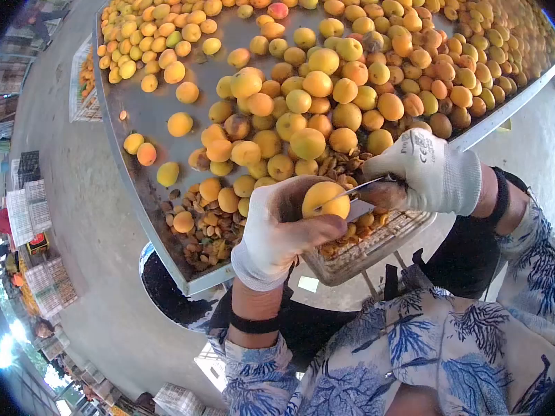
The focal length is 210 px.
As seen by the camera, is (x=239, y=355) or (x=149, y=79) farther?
(x=149, y=79)

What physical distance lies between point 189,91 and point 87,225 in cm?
138.6

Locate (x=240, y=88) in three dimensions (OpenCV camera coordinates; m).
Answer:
(-0.053, -0.168, 0.263)

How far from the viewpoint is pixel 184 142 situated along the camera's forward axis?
0.37 m

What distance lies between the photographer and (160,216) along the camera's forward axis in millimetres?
390

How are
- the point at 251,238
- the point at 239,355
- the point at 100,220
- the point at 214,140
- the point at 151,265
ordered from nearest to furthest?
the point at 251,238 < the point at 239,355 < the point at 214,140 < the point at 151,265 < the point at 100,220

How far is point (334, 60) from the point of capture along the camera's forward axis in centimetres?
23.8

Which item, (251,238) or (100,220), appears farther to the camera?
(100,220)

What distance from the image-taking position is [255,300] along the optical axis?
0.22 metres

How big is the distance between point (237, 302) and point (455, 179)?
0.26 meters

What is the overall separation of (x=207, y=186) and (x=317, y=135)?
0.20 m

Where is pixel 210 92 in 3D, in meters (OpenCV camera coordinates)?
(-0.130, -0.221, 0.348)

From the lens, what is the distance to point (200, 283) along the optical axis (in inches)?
14.02

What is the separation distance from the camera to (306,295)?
0.86 metres

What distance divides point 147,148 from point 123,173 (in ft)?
0.23

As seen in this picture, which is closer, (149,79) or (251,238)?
(251,238)

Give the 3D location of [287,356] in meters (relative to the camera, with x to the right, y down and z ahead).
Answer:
(0.015, 0.238, 0.279)

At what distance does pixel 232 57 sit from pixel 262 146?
0.584ft

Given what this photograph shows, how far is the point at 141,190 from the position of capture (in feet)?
1.20

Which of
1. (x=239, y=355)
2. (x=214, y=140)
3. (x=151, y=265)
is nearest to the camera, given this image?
(x=239, y=355)

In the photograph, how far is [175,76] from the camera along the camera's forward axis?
0.31 meters

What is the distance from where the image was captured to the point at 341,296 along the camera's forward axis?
0.83 m

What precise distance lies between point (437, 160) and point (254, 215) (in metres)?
0.18
